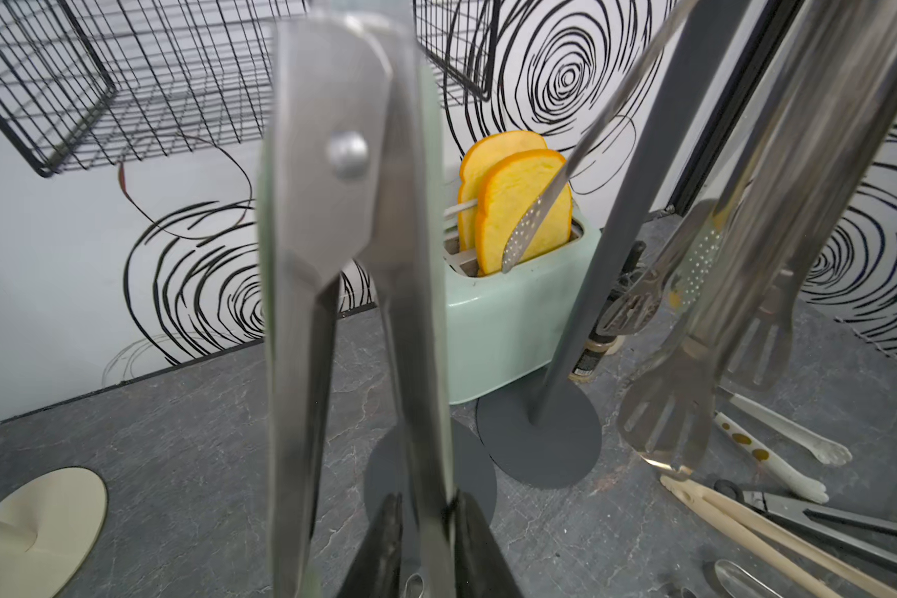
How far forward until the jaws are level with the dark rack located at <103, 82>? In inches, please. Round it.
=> about 10 in
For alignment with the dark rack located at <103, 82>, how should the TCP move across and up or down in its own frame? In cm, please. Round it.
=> left by 26 cm, up by 12 cm
